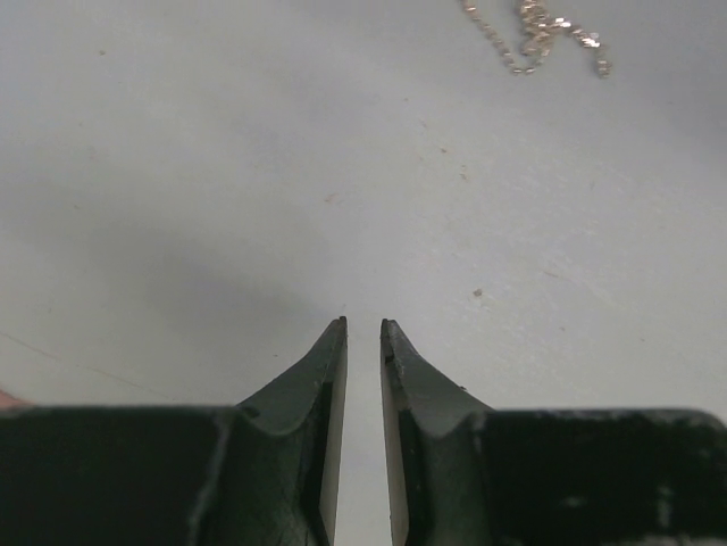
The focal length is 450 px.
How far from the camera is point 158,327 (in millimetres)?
229

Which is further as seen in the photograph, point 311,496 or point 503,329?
point 503,329

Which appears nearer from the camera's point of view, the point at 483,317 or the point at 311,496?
the point at 311,496

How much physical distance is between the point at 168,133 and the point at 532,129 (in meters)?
0.176

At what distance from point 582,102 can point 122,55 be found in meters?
0.221

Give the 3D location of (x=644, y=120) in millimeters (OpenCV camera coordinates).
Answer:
(132, -74, 208)

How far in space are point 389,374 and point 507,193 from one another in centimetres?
14.0

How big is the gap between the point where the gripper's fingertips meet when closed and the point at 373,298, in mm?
74

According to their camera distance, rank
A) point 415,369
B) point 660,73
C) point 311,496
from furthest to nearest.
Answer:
point 660,73, point 415,369, point 311,496

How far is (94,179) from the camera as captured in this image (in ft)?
0.721

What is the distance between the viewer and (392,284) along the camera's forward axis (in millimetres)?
222

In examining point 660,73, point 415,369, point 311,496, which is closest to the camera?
point 311,496

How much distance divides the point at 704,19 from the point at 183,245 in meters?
0.268

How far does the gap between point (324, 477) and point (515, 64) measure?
7.89 inches

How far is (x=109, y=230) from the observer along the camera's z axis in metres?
0.223

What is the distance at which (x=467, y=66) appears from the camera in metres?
0.207

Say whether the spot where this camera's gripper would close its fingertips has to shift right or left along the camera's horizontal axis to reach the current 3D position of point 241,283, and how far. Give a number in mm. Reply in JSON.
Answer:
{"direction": "left", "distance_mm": 62}

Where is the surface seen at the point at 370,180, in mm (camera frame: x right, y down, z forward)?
(2, -47, 216)

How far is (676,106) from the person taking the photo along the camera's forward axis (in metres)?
0.207

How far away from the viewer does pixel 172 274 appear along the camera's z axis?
0.225 m

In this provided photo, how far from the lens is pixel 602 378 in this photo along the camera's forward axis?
226 millimetres

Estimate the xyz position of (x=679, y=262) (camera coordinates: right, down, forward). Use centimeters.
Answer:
(15.4, -0.7, 21.7)

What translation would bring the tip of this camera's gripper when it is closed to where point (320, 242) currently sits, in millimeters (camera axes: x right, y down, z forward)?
(-21, -34, 71)

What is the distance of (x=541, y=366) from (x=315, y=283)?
12.3 cm

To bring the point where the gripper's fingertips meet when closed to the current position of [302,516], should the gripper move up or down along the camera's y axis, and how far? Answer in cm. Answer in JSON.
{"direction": "down", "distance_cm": 1.9}

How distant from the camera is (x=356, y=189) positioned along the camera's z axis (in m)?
0.217
